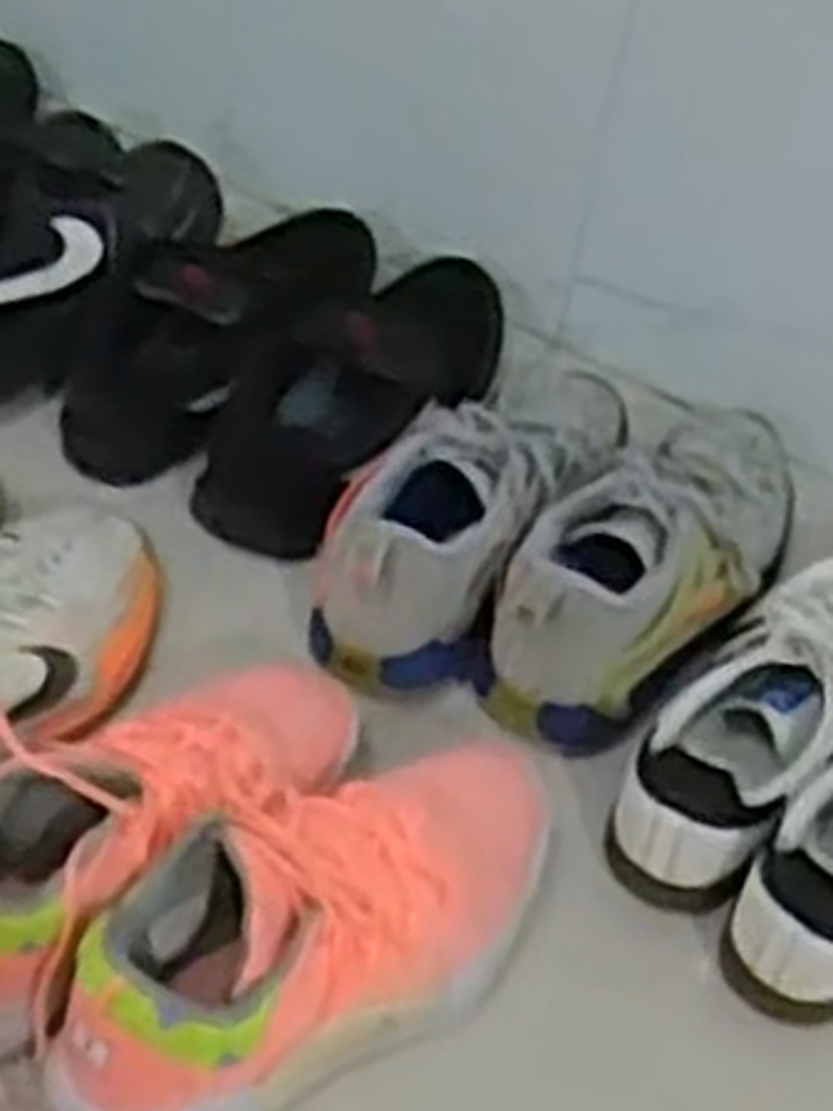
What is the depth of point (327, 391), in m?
1.20
